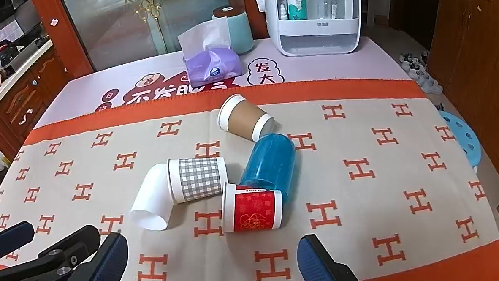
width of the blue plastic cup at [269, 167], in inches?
2.8
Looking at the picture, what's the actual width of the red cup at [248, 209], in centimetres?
8.1
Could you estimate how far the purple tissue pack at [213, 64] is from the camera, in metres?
0.620
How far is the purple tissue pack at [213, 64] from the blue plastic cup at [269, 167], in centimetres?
37.4
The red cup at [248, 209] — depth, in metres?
0.336
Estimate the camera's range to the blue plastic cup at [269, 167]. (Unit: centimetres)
37.0
